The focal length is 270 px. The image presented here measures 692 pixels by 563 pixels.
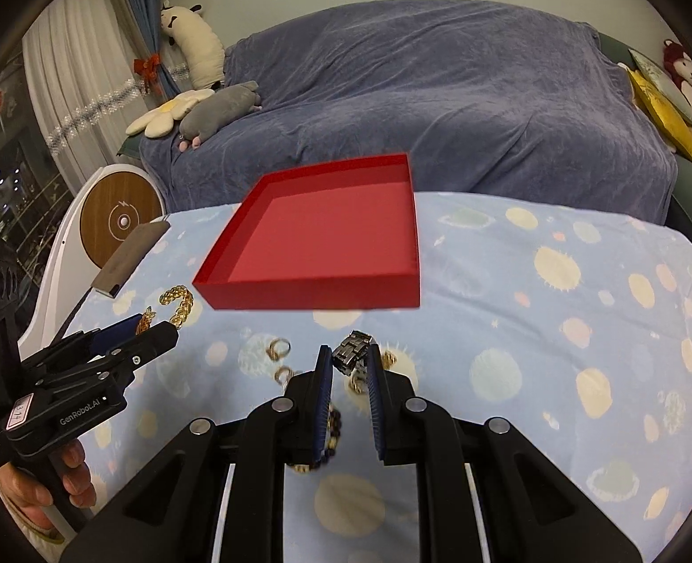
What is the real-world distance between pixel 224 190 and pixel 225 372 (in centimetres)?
92.3

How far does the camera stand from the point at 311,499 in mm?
153

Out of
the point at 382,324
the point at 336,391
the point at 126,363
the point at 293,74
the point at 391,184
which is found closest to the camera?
the point at 126,363

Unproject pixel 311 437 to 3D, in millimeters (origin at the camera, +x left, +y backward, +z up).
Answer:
(10, -70, -45)

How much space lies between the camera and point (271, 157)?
0.835 m

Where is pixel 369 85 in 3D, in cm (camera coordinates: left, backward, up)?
(-9.1, -88.1, 77.5)

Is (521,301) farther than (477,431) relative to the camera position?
Yes

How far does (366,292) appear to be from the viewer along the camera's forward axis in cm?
23.7

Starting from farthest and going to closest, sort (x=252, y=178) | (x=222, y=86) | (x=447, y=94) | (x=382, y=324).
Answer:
1. (x=222, y=86)
2. (x=252, y=178)
3. (x=447, y=94)
4. (x=382, y=324)

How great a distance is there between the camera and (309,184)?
1.381ft

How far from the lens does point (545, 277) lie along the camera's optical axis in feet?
0.764

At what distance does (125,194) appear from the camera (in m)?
0.847

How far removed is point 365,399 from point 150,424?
0.236m

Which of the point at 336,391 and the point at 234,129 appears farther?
the point at 234,129

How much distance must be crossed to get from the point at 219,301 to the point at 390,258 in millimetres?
199

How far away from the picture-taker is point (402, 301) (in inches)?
9.45

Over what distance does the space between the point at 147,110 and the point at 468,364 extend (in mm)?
1900

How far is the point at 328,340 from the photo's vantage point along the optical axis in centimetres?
24.5

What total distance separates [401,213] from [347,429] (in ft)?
0.868

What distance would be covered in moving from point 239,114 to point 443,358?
4.285 feet

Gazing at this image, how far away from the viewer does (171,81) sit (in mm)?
1101

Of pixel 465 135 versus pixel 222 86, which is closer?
pixel 465 135

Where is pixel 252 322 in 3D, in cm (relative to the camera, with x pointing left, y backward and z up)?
(10.0, -27.9, -4.4)
